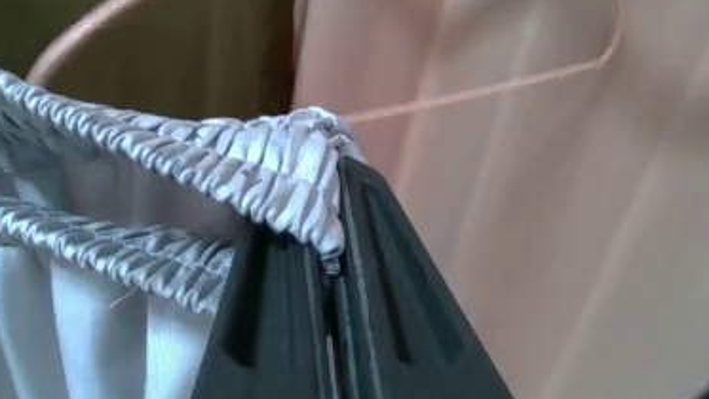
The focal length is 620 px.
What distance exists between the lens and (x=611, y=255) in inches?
19.07

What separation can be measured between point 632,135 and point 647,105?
2.3cm

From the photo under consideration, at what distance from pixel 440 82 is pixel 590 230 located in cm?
16.1

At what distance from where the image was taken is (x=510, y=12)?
467mm

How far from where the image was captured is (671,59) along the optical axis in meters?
0.421

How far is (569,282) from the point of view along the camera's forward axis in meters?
0.508

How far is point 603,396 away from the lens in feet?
1.728

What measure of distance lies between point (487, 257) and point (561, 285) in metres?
0.062

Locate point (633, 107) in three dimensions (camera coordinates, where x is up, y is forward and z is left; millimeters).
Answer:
(63, 443, -189)

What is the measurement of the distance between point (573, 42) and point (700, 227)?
0.153 meters

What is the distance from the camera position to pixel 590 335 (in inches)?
20.28

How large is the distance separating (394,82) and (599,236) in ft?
0.651

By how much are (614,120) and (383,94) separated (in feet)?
0.580

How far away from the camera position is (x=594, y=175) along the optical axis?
473 mm

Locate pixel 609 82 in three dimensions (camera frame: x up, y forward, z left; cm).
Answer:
(8.1, 44.8, -17.5)

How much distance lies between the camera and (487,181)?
1.696ft

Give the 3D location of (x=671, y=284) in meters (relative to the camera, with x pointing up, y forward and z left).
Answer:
(-0.062, 0.470, -0.227)

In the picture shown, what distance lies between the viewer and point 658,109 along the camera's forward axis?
435 mm
